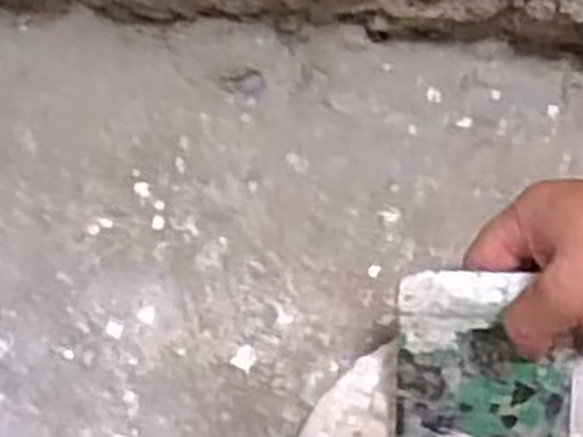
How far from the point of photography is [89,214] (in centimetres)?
62.5

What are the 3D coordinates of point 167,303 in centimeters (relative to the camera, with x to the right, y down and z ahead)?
(-6.7, 4.6, 60.2)

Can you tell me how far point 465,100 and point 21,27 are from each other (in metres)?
0.260

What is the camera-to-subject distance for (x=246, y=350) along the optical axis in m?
0.588

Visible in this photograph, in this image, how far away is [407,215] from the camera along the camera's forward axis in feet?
2.001

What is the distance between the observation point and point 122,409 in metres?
0.582

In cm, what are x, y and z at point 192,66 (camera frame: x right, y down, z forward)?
(-5.7, -8.7, 64.1)

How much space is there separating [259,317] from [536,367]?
0.526 feet

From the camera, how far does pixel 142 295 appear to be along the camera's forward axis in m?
0.605

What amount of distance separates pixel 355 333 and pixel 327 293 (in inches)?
1.09

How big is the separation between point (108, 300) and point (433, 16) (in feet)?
0.762

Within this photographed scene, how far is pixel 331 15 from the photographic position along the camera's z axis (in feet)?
2.003

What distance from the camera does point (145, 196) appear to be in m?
0.625

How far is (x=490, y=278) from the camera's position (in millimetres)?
492

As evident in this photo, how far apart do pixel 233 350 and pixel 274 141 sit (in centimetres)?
12.3

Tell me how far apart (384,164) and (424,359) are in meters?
0.153

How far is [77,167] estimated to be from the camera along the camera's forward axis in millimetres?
633

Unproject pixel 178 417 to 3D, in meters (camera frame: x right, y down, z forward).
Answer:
(-0.059, 0.104, 0.579)
